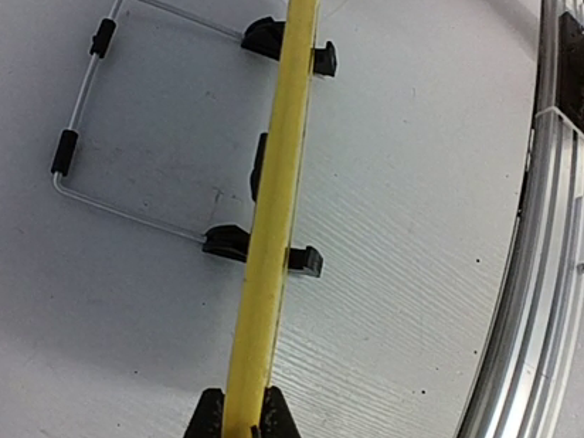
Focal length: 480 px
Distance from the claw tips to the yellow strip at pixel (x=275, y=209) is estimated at 4.6 centimeters.
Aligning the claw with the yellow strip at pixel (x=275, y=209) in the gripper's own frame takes 0.5 centimeters right and 4.5 centimeters up.
